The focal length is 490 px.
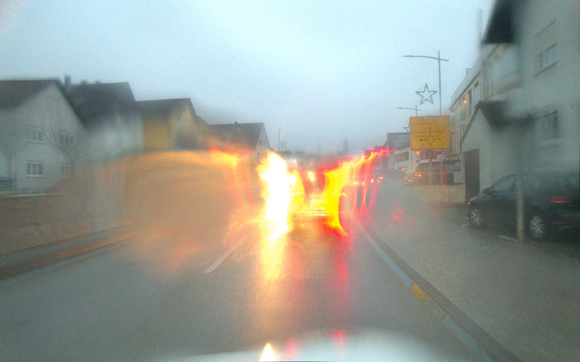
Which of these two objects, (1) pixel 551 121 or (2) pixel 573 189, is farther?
(1) pixel 551 121

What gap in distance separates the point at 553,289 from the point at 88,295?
6198 millimetres

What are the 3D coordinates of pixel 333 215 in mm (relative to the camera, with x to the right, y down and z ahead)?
(1033, 947, 13018)

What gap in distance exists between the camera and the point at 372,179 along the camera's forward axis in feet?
172

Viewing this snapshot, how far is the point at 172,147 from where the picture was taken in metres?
67.0

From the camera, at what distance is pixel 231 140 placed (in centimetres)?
6284

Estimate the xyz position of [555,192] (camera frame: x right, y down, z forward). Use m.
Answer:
(5.44, 0.29, 10.17)

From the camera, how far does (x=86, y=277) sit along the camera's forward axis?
25.6ft

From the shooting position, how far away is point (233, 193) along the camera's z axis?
3014cm

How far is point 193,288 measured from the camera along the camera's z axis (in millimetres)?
6932

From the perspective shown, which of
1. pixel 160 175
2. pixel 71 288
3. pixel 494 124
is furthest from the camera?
pixel 160 175

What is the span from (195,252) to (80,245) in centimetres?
286

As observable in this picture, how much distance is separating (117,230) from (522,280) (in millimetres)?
10803

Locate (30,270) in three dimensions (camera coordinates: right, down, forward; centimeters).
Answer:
(-462, 155, 851)

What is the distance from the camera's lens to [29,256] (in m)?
9.42

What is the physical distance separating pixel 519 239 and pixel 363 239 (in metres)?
3.53

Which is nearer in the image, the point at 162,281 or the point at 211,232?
the point at 162,281

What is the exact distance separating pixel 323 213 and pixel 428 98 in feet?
63.3

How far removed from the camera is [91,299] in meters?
6.52

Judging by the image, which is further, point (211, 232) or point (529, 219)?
point (211, 232)

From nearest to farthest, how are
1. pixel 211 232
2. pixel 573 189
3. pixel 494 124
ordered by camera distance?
1. pixel 573 189
2. pixel 211 232
3. pixel 494 124

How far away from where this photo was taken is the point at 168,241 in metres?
12.5

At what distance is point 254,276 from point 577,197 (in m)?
6.82
